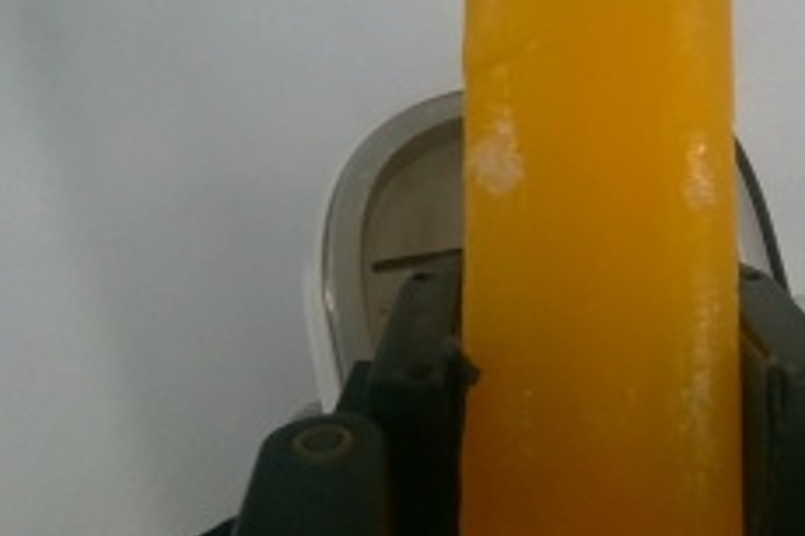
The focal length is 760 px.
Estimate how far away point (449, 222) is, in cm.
13.3
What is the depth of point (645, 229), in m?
0.078
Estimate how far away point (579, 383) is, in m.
0.079
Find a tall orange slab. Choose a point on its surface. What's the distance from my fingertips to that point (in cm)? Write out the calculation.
Where the fingertips would meet: at (576, 320), depth ≈ 11.2 cm
Tall orange slab: at (600, 208), depth ≈ 7.9 cm
Forward = object depth - fingertip depth = 7.9 - 11.2 = -3.3 cm
Right of the fingertips ≈ 0.0 cm
Down from the fingertips ≈ -1.4 cm
Distance = sqrt(forward^2 + right^2 + down^2) = sqrt((-3.3)^2 + 0.0^2 + (-1.4)^2) = 3.6 cm
